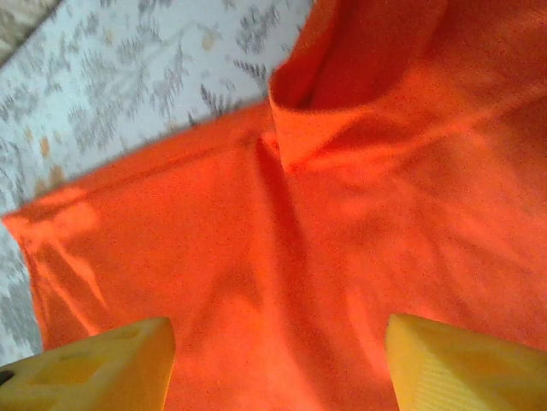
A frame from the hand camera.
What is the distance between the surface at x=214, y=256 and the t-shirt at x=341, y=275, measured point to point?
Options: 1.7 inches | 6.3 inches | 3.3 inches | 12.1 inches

3.3 inches

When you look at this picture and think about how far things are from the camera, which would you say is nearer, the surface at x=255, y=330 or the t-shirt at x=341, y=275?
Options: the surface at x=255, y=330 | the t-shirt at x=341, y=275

the t-shirt at x=341, y=275

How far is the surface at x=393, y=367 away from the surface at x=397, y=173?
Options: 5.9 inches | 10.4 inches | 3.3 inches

3.3 inches

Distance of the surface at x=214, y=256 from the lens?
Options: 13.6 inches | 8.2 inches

8.2 inches

